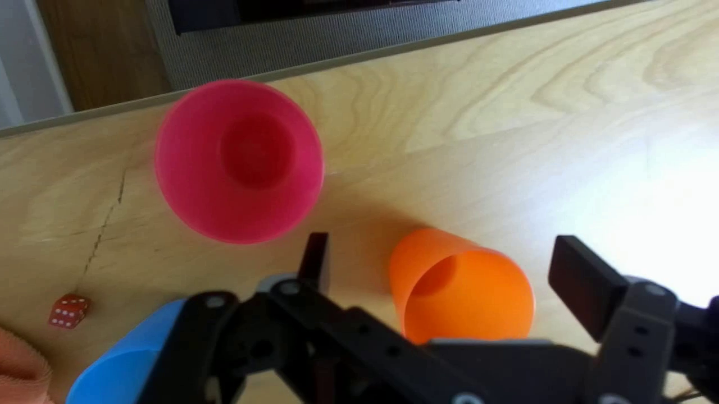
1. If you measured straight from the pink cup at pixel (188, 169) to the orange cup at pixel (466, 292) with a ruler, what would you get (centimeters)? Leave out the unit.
19.7
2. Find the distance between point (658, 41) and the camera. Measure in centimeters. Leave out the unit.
29.8
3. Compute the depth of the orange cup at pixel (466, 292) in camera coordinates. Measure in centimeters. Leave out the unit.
28.9
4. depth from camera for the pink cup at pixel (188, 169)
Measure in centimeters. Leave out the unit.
21.3
